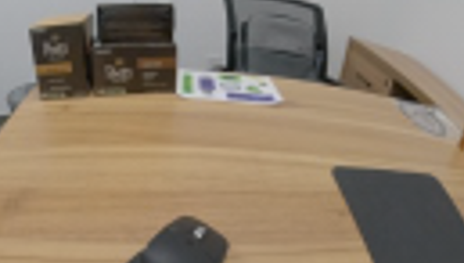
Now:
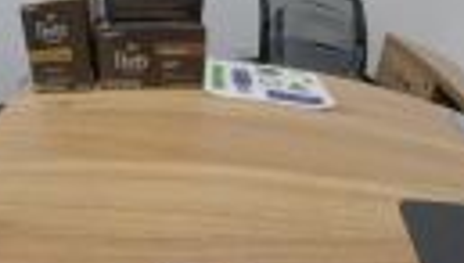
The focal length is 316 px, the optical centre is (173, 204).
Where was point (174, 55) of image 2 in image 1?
[152, 68]
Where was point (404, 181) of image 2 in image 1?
[341, 155]
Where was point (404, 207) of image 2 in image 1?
[336, 172]
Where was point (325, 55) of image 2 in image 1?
[286, 62]
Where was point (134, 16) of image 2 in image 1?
[121, 37]
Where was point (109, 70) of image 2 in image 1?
[101, 80]
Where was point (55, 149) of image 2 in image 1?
[64, 140]
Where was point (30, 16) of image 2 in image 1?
[39, 36]
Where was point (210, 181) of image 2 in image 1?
[181, 157]
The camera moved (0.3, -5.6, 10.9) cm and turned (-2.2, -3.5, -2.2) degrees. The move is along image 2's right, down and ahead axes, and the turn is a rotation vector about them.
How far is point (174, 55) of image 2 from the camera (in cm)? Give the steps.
Match in image 1: (152, 68)
Lens distortion: too large to triangulate
Depth by eye: about 39.7 cm
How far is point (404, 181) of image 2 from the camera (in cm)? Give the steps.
Match in image 1: (341, 155)
Lens distortion: too large to triangulate
Depth by eye: about 31.2 cm
